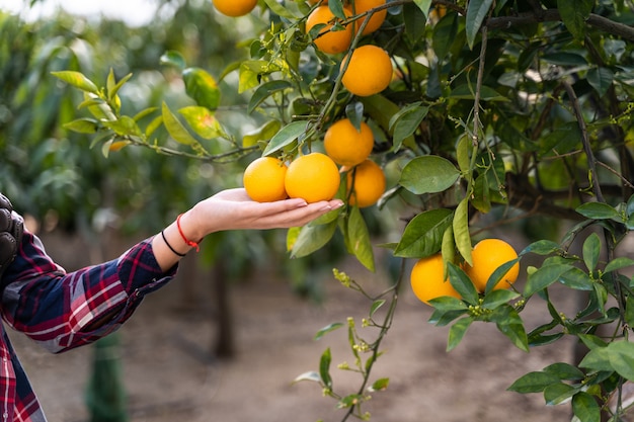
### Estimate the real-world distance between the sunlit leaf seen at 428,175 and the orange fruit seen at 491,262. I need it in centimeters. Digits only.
12.1

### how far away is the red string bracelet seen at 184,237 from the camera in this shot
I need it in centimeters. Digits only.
134.5

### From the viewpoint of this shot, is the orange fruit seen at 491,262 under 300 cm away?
yes

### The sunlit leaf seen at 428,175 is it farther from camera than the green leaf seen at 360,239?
no

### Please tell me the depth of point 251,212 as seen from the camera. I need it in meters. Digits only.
1.203

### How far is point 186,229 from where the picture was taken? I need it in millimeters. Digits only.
1332

